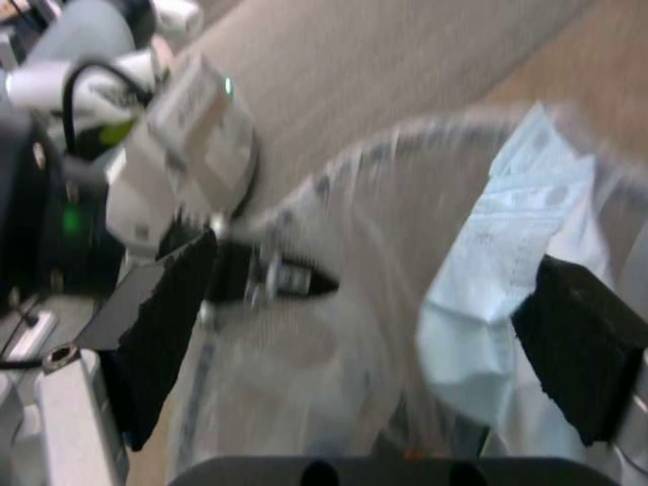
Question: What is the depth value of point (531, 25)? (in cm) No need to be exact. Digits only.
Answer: 84

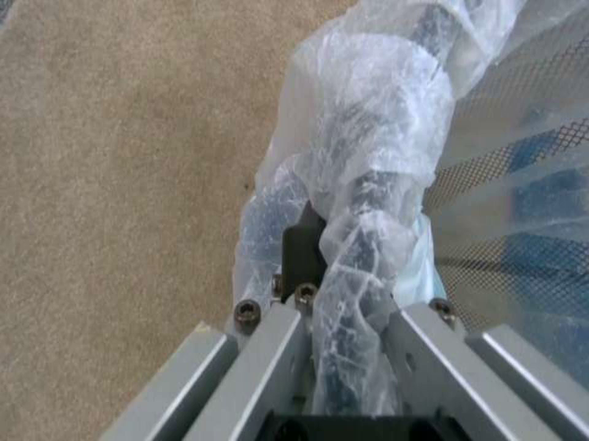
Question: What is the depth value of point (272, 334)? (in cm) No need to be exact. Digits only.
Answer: 9

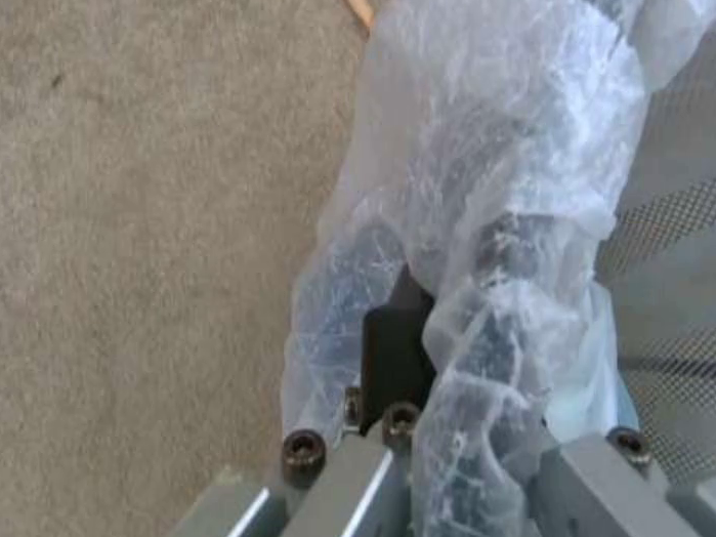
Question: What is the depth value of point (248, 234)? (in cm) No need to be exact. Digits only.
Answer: 41

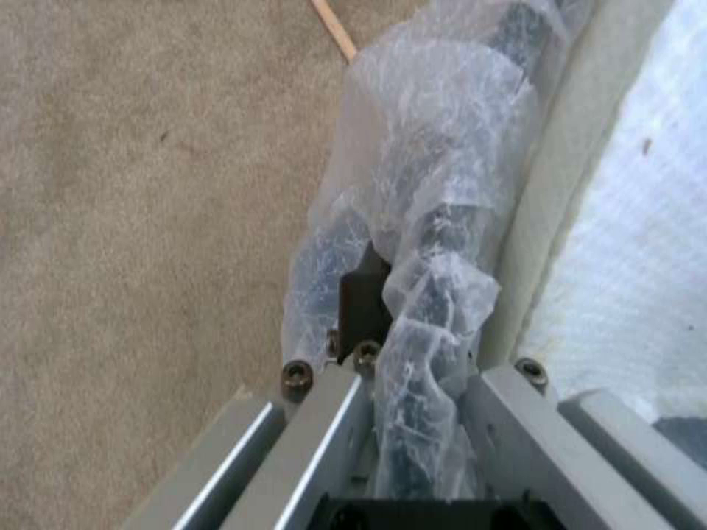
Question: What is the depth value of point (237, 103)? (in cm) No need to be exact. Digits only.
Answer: 45

